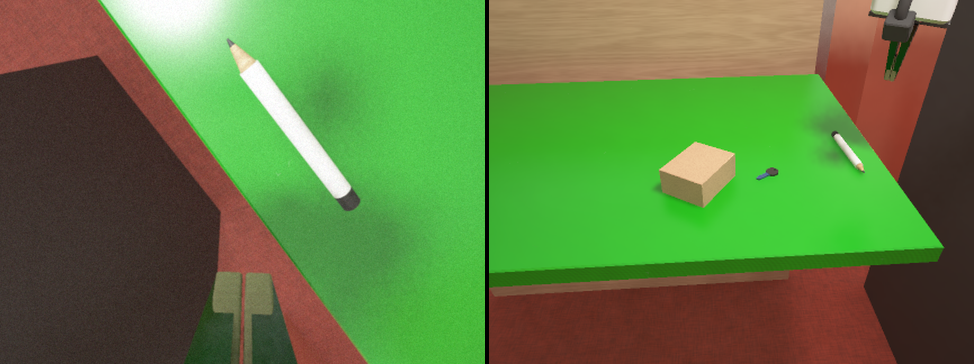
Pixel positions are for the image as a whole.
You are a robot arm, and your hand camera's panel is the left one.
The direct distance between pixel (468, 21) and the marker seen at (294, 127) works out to 0.109 meters.
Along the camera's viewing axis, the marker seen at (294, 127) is 0.205 meters out.
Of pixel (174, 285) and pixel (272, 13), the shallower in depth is pixel (272, 13).
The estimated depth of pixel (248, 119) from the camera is 0.215 meters.
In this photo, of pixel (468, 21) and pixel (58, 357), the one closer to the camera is pixel (468, 21).
